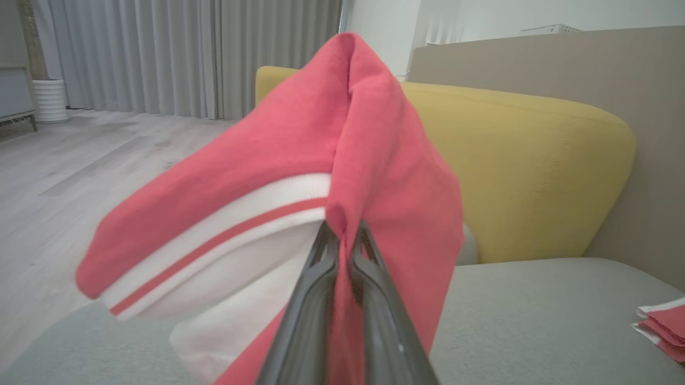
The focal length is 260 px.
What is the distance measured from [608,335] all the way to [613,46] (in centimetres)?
79.6

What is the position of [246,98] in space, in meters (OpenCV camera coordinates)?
(-1.194, -1.163, 3.296)

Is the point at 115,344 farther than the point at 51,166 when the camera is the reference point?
No

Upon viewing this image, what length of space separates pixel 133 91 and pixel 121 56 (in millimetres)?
362

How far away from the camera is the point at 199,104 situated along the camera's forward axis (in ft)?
10.372

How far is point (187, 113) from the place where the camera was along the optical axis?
3160mm

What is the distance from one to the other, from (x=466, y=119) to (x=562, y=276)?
1.648ft

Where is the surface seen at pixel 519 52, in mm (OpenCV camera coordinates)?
(662, -523, 973)

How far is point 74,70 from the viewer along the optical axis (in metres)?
2.719

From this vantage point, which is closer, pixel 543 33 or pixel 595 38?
pixel 595 38

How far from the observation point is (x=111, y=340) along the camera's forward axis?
26.2cm

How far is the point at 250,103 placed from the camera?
3264 millimetres

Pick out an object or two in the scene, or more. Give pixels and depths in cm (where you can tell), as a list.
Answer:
- garment [374, 160]
- grey sofa seat [536, 321]: 34.4 cm

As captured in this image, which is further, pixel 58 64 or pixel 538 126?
pixel 58 64

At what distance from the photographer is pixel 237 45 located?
3063 millimetres

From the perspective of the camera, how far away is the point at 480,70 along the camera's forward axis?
1.159 meters

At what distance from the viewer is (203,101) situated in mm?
3146

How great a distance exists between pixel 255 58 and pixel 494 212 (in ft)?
10.876
